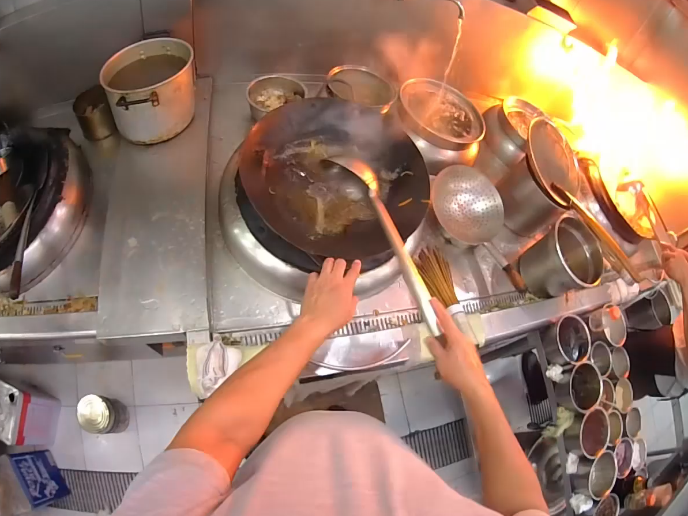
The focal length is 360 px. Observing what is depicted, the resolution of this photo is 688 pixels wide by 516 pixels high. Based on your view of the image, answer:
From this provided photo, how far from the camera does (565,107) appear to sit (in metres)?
1.381

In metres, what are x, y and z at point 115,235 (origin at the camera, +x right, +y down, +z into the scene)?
(-0.580, -0.059, 0.764)

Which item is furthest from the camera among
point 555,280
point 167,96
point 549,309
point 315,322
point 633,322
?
point 633,322

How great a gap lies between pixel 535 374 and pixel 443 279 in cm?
135.3

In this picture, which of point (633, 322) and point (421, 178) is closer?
point (421, 178)

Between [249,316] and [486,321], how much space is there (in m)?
0.641

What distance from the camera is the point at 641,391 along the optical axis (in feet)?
2.944

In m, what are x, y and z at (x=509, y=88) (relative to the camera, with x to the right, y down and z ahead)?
(0.851, -0.870, 1.523)

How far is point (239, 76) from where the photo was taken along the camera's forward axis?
1107 mm

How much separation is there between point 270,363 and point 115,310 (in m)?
0.484

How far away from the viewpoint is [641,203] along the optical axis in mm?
1093

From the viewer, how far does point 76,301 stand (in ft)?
2.428

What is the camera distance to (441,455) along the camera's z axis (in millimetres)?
1523

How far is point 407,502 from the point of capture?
10.17 inches

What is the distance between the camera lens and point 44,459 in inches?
38.41

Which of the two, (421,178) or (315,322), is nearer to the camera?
(315,322)

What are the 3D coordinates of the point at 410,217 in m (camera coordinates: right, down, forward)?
(0.158, -0.096, 0.836)

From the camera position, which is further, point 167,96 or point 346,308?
point 167,96

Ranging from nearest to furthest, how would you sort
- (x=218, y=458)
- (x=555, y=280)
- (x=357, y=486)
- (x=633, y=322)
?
(x=357, y=486)
(x=218, y=458)
(x=555, y=280)
(x=633, y=322)

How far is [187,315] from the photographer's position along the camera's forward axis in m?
0.728

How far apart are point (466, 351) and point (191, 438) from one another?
1.324ft

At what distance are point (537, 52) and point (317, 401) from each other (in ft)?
6.506

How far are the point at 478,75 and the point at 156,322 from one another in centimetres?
175.8
